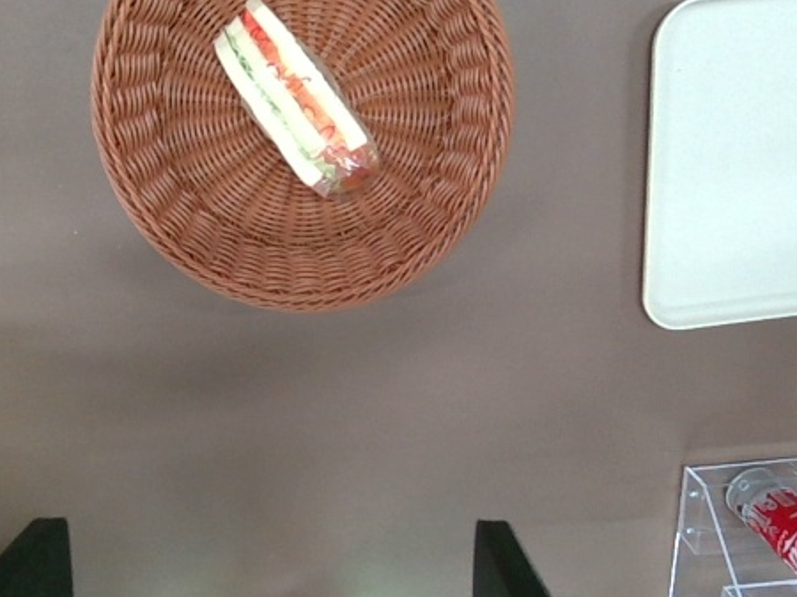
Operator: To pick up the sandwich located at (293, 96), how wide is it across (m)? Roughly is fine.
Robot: The sandwich located at (293, 96): about 0.05 m.
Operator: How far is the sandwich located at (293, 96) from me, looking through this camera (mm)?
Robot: About 433 mm from the camera.
